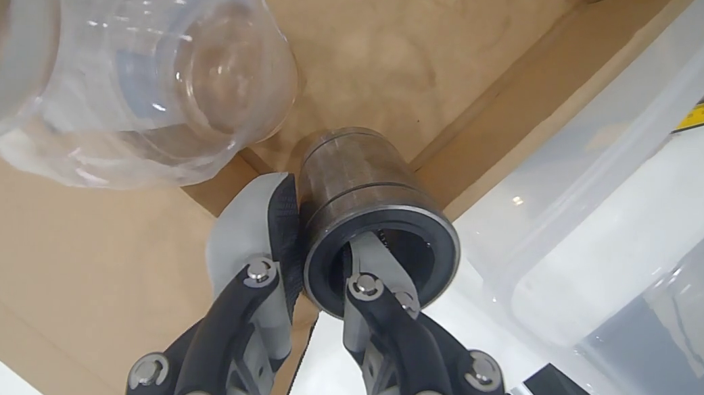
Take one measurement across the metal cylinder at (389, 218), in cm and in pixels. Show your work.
True size: about 5.0 cm
Edges: (302, 225), (444, 215)
Size in pixels = sqrt((444 - 302)^2 + (225 - 215)^2) = 142 px
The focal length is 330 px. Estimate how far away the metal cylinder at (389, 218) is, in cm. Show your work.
Depth = focal length * true size / size in pixels = 330 * 5.0 / 142 = 11.6 cm
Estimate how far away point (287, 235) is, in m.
0.117
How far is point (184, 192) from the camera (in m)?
0.141
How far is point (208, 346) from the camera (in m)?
0.075
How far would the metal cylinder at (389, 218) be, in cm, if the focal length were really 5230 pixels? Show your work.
Depth = focal length * true size / size in pixels = 5230 * 5.0 / 142 = 184.2 cm
